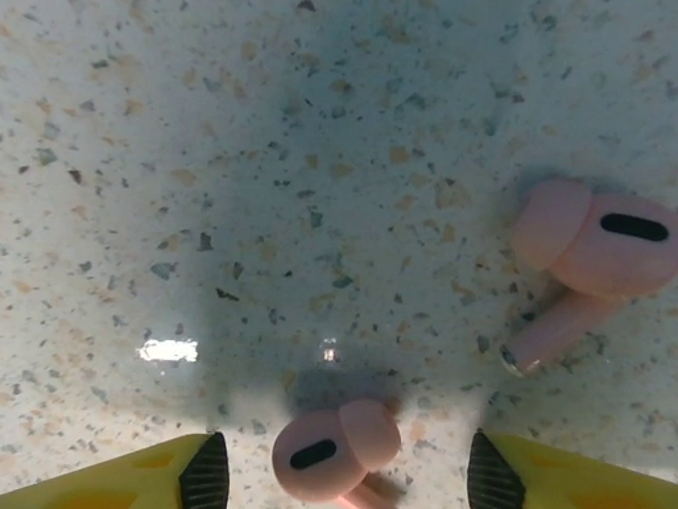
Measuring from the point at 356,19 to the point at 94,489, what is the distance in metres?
0.07

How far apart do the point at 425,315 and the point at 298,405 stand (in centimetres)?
3.0

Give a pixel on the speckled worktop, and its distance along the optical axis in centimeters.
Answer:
[246,104], 7.9 centimeters

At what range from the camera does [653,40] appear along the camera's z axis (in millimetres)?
69

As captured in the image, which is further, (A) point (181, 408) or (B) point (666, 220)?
(A) point (181, 408)

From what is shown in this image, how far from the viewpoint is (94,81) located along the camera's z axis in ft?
0.27

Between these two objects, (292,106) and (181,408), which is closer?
(292,106)

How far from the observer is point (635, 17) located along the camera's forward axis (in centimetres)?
6.9

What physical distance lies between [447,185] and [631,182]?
2.7 centimetres

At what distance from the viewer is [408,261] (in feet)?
0.28

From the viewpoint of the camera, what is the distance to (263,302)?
0.09 m

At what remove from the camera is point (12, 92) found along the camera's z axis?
0.08m

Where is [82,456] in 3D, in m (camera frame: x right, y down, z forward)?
(-0.055, 0.043, 0.109)

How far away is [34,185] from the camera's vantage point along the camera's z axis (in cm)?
8.8

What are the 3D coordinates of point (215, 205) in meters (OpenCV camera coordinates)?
(-0.020, -0.008, 0.085)

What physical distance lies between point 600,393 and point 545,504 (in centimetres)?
3.3

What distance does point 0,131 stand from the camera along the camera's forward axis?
0.280 ft
